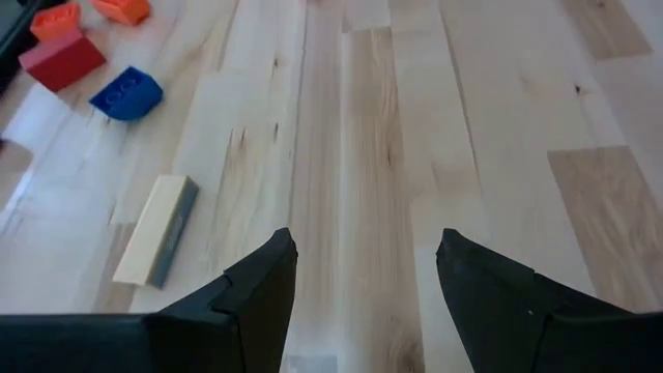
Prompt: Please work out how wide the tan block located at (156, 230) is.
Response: A grasp on the tan block located at (156, 230) requires a jaw opening of about 3.0 cm.

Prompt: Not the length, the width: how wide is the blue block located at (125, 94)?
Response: The breadth of the blue block located at (125, 94) is about 4.7 cm.

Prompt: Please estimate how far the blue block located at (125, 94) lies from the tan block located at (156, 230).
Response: Taking depth into account, the blue block located at (125, 94) and the tan block located at (156, 230) are 14.1 cm apart.

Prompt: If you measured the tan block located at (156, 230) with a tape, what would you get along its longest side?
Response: The object referred to as the tan block located at (156, 230) is roughly 7.5 cm long.

